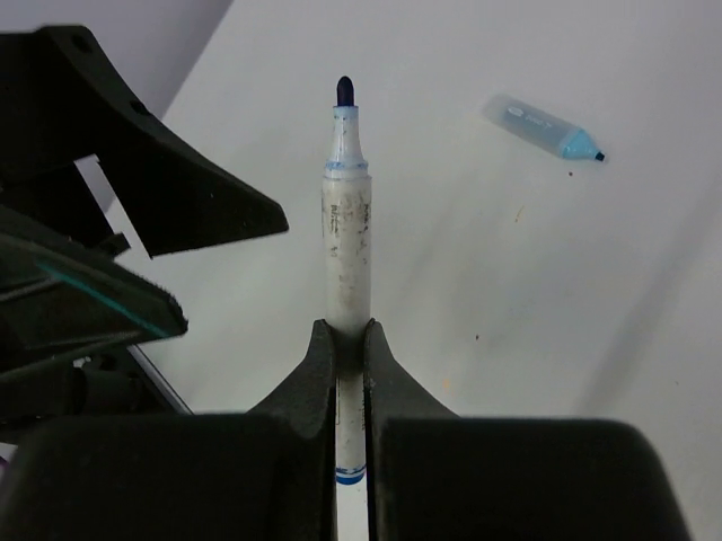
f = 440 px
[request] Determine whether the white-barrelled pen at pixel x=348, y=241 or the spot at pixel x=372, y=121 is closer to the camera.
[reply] white-barrelled pen at pixel x=348, y=241
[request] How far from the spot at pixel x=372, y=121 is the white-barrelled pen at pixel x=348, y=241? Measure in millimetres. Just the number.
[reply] 331
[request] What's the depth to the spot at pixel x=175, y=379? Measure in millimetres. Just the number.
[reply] 457
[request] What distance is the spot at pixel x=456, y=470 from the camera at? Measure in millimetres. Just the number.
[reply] 32
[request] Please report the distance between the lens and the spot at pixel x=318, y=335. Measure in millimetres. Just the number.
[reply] 130
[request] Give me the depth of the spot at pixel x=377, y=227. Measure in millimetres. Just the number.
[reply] 389
